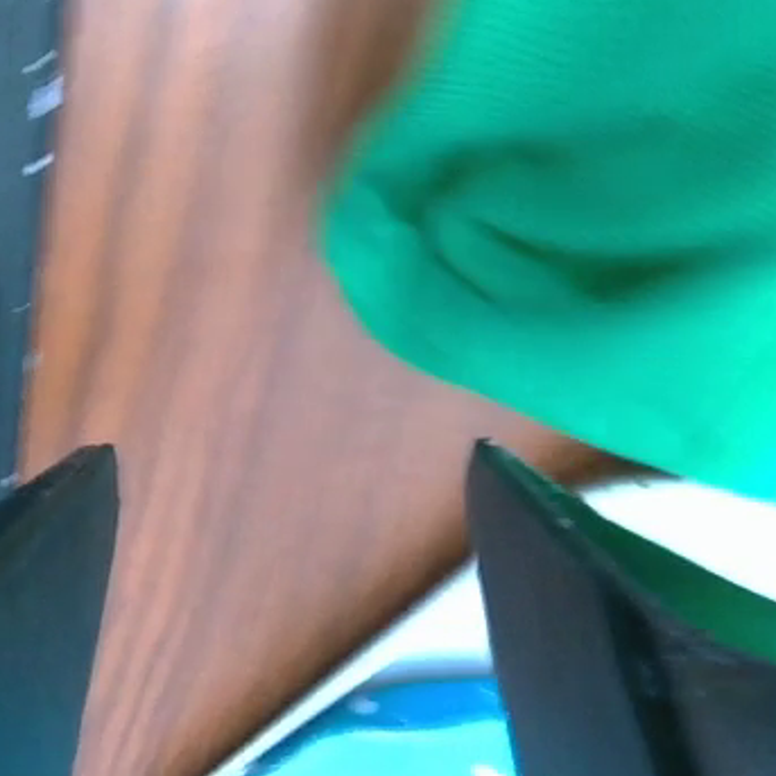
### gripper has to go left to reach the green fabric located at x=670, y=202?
no

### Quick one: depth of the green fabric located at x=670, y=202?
~0.174 meters

